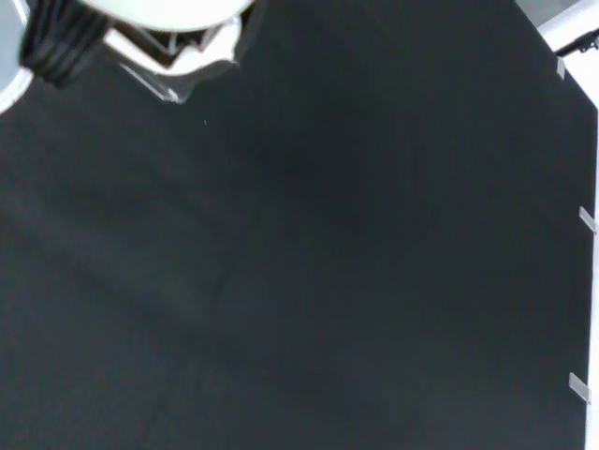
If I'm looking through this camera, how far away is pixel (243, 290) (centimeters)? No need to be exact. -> approx. 41cm
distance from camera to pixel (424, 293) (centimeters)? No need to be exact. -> approx. 54cm
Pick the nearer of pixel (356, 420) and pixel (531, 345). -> pixel (356, 420)
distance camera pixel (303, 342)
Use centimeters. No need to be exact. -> approx. 44cm
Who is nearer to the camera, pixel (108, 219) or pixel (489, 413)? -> pixel (108, 219)
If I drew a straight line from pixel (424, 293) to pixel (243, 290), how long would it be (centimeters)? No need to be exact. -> approx. 20cm
